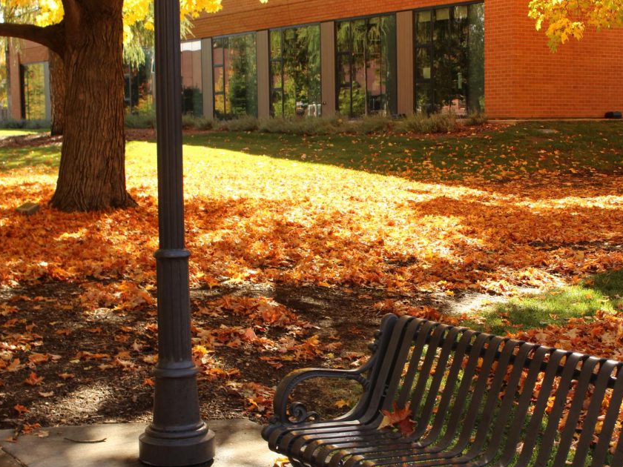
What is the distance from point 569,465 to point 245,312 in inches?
162

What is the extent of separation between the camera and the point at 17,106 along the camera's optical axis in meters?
57.7

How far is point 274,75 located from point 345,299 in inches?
1120

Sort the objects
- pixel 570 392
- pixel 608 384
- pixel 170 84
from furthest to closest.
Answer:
pixel 570 392 → pixel 170 84 → pixel 608 384

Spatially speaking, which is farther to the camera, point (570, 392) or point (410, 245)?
point (410, 245)

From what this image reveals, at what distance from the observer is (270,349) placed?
7.16m

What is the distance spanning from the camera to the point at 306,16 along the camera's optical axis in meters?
34.6

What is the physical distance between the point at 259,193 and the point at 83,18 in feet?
15.6

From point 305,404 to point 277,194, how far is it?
11.0 m

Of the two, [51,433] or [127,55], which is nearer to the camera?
[51,433]

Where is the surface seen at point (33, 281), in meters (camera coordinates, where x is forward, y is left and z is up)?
(9.18, 2.63, -0.46)

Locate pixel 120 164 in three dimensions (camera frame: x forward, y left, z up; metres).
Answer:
(13.80, 2.73, 0.99)

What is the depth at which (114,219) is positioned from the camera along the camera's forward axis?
12965mm

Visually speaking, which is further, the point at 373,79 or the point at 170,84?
the point at 373,79

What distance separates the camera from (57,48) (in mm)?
13479

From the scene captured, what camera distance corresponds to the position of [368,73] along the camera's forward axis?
32349 millimetres

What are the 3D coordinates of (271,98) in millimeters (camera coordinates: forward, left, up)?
(36899, 1521, 5184)

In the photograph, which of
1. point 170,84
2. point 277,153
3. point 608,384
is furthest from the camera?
point 277,153

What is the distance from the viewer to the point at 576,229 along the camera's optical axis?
1298 cm

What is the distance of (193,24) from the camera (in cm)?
4045

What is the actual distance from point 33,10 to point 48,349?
26.4 metres

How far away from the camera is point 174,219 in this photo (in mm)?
4855

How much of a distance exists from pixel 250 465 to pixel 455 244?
24.4 ft
